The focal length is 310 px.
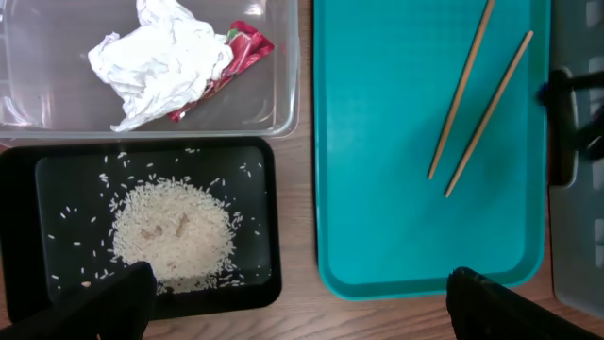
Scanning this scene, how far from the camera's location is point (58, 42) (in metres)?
0.324

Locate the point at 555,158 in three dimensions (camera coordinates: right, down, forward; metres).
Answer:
(0.339, -0.017, 0.407)

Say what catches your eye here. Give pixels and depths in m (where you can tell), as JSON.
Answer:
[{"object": "black tray", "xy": [23, 189], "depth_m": 0.319}, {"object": "clear tub", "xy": [57, 108]}]

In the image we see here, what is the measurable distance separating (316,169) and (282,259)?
4.61 inches

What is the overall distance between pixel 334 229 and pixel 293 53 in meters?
0.214

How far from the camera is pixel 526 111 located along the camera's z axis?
15.80 inches

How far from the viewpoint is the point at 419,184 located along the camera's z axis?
0.388 m

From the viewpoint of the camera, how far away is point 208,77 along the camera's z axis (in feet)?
0.953

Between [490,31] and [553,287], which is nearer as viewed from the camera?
[490,31]

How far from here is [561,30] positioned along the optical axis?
1.257 ft

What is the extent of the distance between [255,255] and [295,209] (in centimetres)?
7.3

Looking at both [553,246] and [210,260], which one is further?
[553,246]

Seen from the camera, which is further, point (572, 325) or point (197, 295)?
point (197, 295)

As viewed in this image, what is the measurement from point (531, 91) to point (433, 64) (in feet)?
0.462

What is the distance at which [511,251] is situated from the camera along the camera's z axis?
41.0 cm

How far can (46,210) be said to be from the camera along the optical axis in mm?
333

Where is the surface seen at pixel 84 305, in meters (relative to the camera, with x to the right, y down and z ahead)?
(-0.047, 0.029, 0.066)

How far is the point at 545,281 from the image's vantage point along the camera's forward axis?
42.1 centimetres
